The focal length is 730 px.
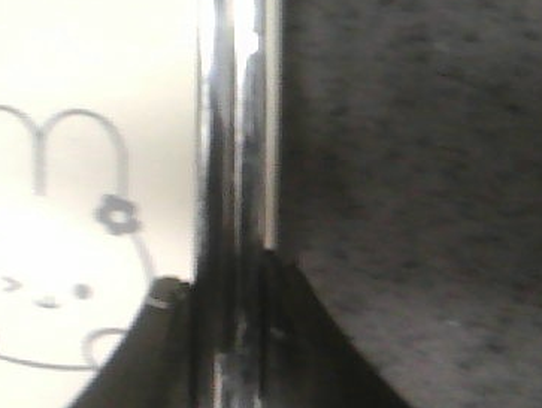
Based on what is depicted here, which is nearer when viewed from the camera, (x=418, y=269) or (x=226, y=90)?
(x=226, y=90)

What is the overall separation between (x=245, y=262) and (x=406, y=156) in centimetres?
7.9

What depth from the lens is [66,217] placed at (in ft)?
0.63

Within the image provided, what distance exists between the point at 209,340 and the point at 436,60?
10.0cm

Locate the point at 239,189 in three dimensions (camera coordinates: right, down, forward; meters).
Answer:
(-0.005, -0.002, 0.120)

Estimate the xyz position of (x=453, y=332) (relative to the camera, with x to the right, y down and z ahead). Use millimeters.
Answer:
(46, 32, 195)

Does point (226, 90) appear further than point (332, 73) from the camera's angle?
No

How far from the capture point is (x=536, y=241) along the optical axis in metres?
0.19

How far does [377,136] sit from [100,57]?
7.3 cm

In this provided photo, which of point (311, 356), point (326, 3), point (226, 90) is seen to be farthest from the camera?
point (326, 3)

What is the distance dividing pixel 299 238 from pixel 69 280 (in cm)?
6.2

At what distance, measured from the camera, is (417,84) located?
183mm

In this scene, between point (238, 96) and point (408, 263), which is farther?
point (408, 263)

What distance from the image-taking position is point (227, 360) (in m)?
0.12

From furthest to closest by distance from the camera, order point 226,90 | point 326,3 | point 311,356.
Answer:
point 326,3
point 226,90
point 311,356

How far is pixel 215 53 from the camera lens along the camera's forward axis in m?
0.12

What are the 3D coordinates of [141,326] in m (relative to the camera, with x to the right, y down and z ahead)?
(-0.017, 0.016, 0.097)

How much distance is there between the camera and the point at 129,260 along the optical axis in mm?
194

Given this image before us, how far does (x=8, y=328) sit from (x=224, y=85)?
11.6cm

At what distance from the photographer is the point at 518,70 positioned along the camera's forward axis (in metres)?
0.18

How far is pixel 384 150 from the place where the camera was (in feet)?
0.61

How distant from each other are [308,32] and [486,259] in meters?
0.07

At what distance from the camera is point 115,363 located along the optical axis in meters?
0.09
